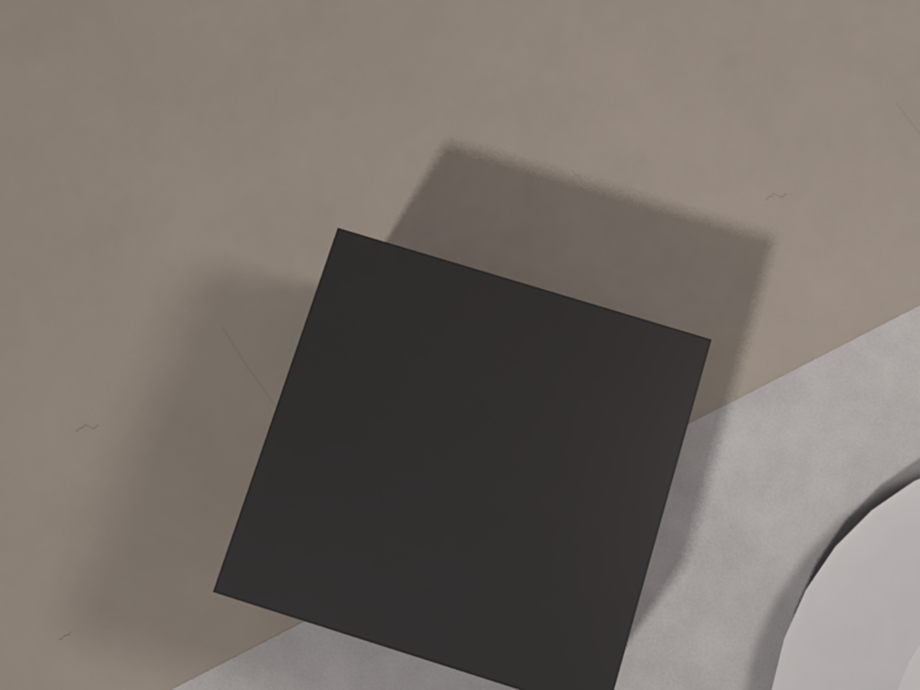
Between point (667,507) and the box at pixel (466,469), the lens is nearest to the box at pixel (466,469).
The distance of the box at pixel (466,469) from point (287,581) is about 71 millimeters.
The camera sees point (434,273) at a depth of 480 millimeters.
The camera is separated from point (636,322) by 476 millimeters.
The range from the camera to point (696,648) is 537 millimeters.
